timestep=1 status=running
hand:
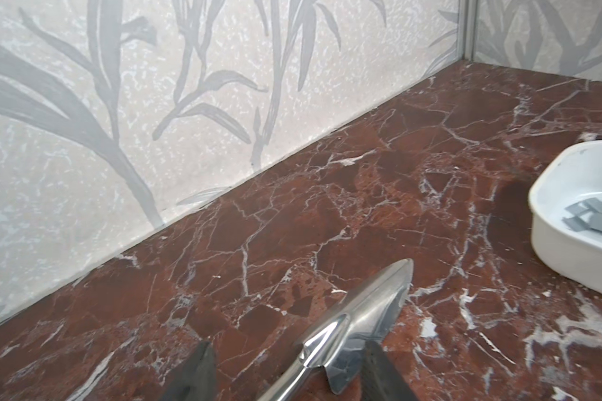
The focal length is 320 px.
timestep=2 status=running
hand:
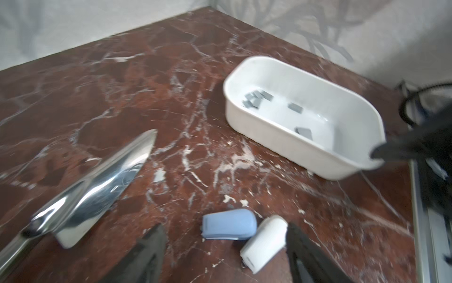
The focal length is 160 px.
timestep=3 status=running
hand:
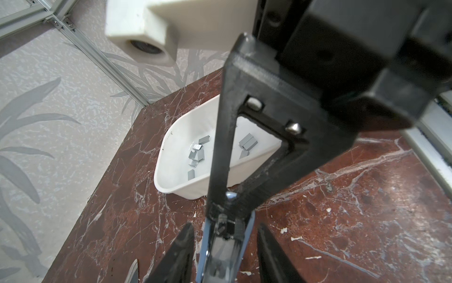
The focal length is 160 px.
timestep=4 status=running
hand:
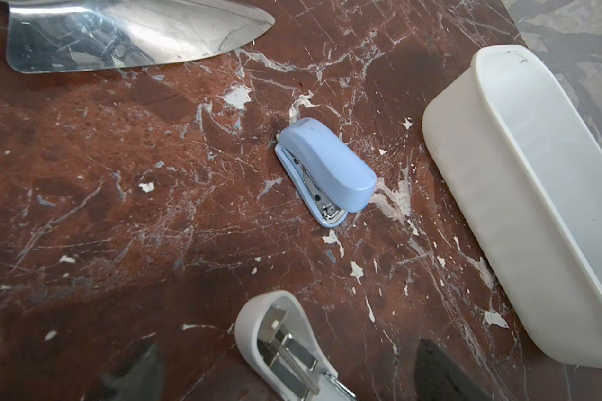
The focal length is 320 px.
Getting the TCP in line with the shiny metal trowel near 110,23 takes 8 centimeters to the left and 8 centimeters up.
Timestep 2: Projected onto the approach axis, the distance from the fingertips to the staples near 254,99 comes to 27 centimeters.
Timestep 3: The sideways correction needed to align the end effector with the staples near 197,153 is 6 centimeters to the left.
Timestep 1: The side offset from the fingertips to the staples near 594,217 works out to 35 centimeters to the right.
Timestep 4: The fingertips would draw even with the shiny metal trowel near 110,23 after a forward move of 11 centimeters.
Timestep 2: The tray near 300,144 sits 17 centimeters from the gripper's fingertips.
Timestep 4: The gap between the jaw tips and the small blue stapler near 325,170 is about 10 centimeters.
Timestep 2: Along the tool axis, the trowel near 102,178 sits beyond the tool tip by 10 centimeters.
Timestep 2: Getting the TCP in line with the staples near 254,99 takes 7 centimeters to the right and 1 centimeter up.
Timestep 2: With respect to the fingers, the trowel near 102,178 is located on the left.
